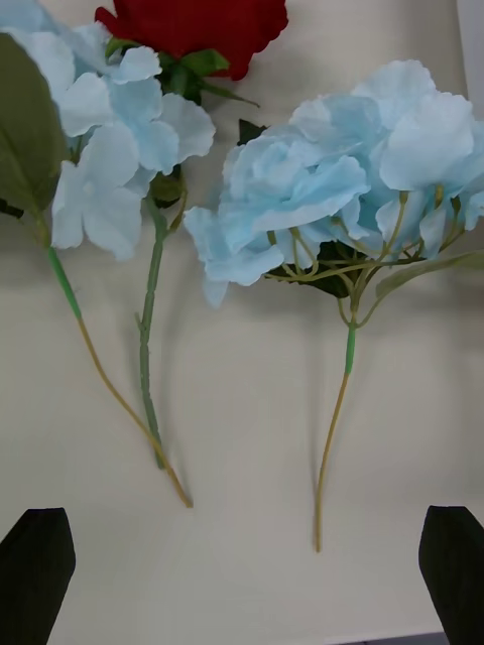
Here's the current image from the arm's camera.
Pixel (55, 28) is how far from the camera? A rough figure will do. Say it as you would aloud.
sixteen centimetres
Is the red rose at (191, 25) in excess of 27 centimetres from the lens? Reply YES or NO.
NO
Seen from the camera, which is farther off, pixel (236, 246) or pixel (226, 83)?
pixel (226, 83)
